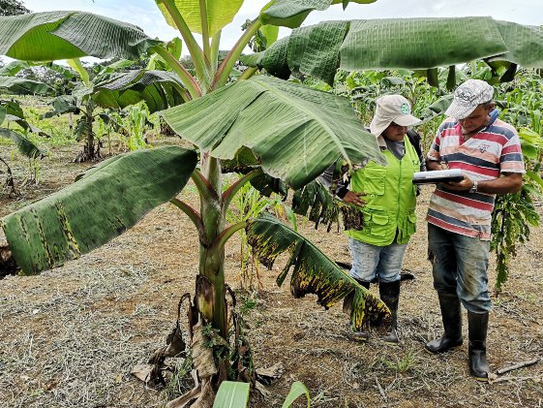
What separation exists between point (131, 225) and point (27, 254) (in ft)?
1.06

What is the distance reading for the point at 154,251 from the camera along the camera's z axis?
4594 mm

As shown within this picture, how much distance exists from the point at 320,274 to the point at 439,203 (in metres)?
1.04

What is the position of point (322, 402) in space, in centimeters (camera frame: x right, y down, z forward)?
(29, 113, 238)

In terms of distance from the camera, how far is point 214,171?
1975mm

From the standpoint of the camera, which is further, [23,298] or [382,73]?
[382,73]

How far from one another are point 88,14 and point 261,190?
1.22 meters

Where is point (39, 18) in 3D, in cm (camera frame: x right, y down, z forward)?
(-107, -85, 191)

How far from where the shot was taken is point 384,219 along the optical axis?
8.78 feet

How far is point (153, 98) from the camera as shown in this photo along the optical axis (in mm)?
2646

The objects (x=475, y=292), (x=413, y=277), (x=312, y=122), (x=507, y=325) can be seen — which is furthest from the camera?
(x=413, y=277)

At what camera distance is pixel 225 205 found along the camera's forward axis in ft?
6.78

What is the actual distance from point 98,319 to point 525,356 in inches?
120

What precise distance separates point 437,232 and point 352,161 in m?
1.81

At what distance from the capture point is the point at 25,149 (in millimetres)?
6027

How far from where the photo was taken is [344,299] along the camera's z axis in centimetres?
222

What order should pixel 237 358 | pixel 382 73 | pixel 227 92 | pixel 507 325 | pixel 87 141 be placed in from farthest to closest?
pixel 87 141, pixel 382 73, pixel 507 325, pixel 237 358, pixel 227 92

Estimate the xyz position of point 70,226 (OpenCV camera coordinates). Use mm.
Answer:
(-671, 74, 1387)

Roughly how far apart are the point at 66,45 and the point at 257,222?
1.27 metres

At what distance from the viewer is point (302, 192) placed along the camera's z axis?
2422 mm

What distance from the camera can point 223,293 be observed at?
2.10 metres

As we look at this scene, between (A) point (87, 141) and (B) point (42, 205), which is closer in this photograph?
(B) point (42, 205)
